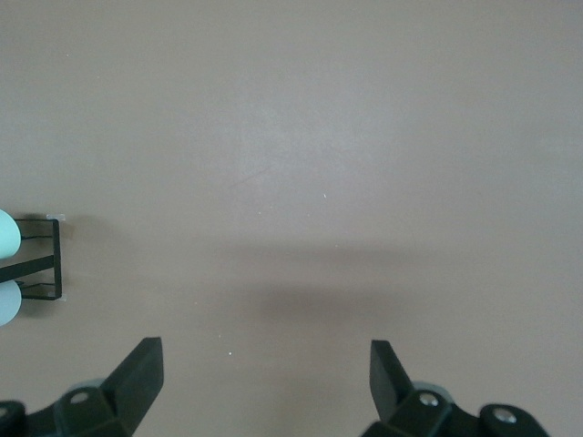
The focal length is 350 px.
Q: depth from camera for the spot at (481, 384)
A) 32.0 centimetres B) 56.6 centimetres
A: B
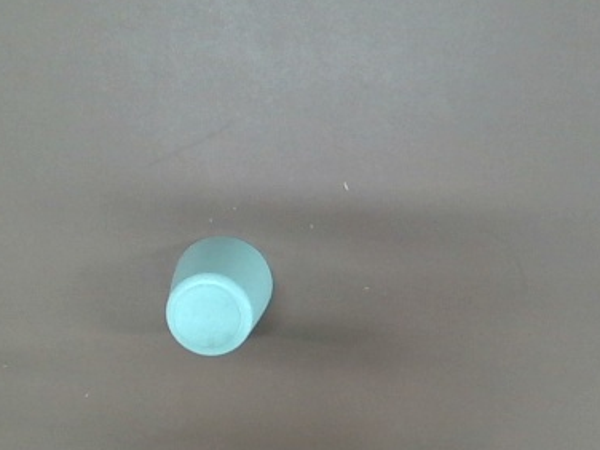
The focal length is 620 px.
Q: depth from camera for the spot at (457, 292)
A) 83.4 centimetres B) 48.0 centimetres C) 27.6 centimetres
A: B
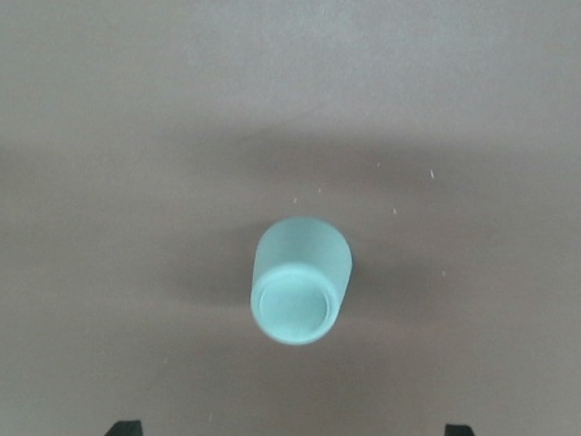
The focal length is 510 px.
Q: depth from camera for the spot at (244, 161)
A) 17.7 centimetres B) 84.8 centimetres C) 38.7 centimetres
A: C
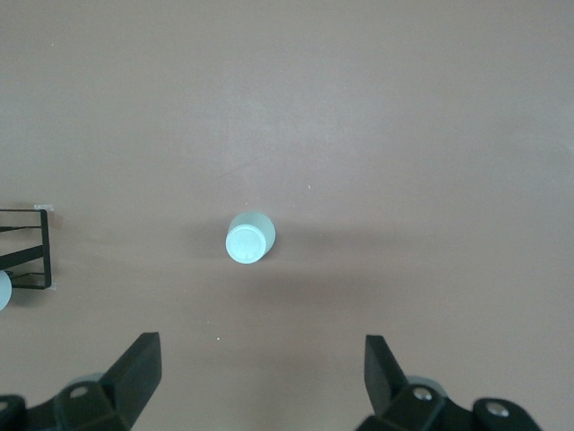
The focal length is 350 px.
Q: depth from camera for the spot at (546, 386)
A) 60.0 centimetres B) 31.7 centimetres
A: A
